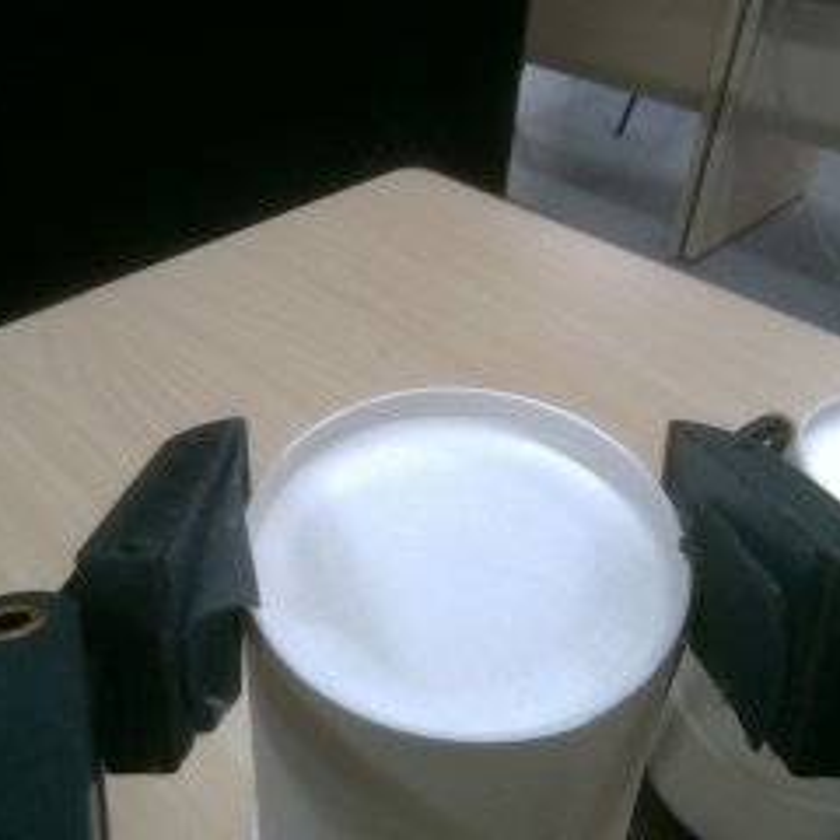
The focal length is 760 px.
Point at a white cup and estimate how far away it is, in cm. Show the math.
Position in the image: (467, 579)
Edges: (253, 614), (684, 614)
Size in pixels = 684 - 253 = 431 px
True size ≈ 4.6 cm
Distance from the camera = focal length * true size / size in pixels = 760 * 4.6 / 431 = 8.1 cm
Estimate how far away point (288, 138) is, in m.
1.182
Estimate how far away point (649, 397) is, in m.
0.415
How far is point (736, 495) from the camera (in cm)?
8.3
